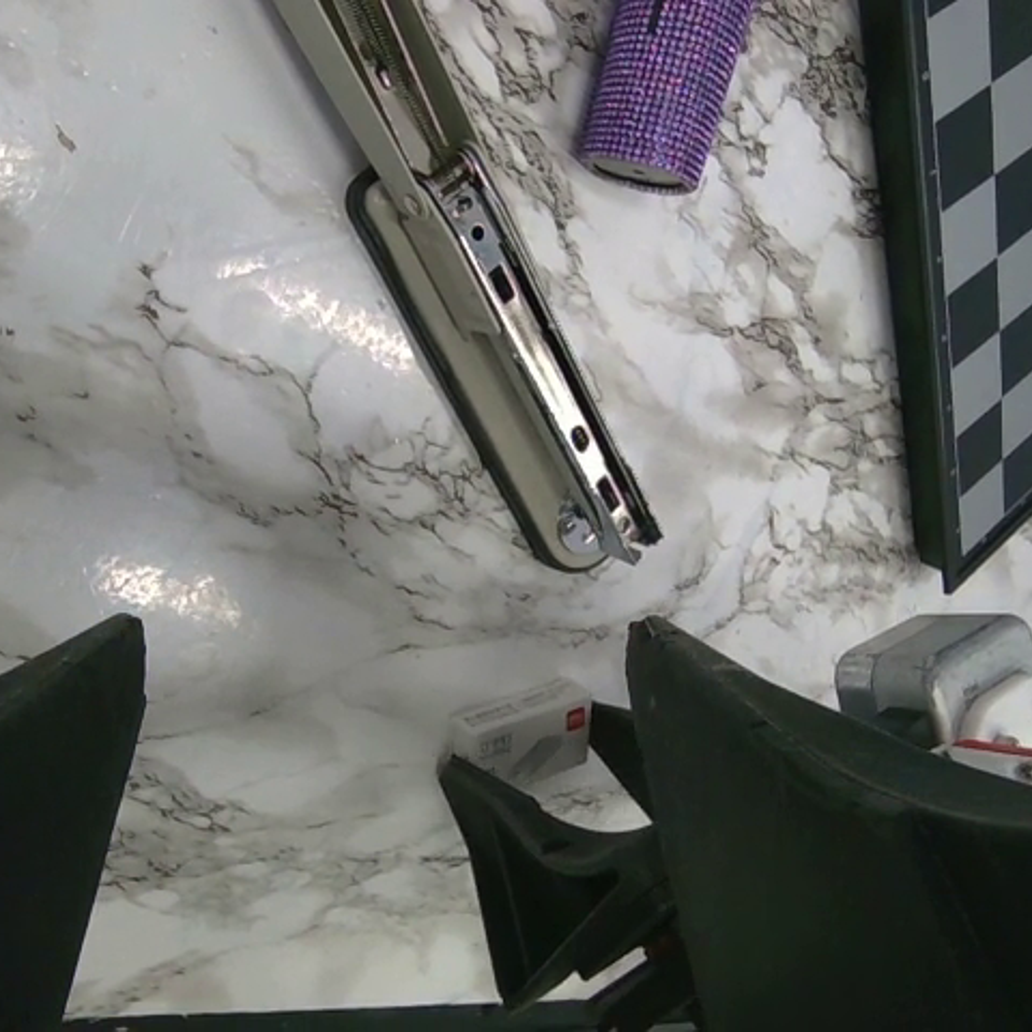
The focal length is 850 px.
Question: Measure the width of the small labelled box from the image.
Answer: 3.3 cm

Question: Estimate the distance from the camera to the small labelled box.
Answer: 30.6 cm

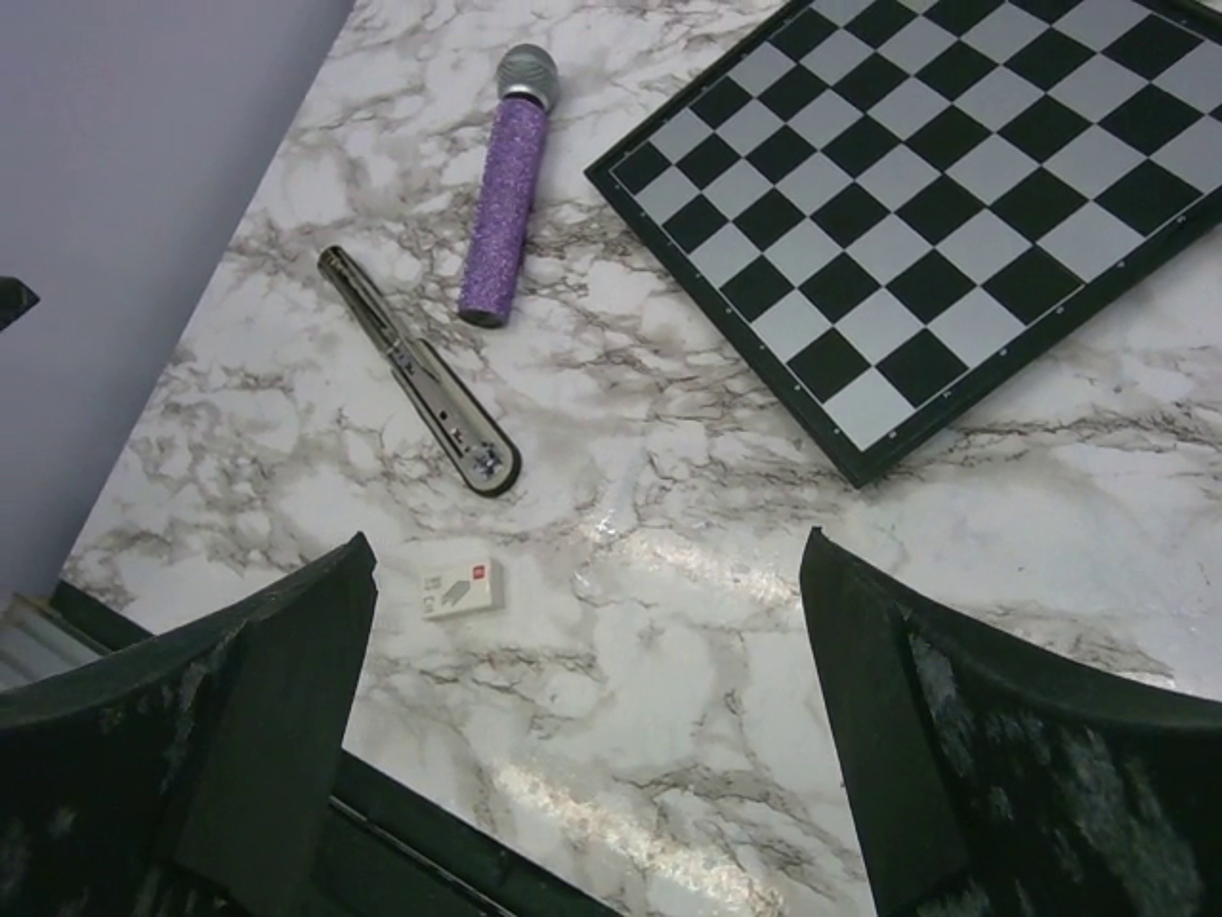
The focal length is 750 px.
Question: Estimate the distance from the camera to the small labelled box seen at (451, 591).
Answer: 48.6 cm

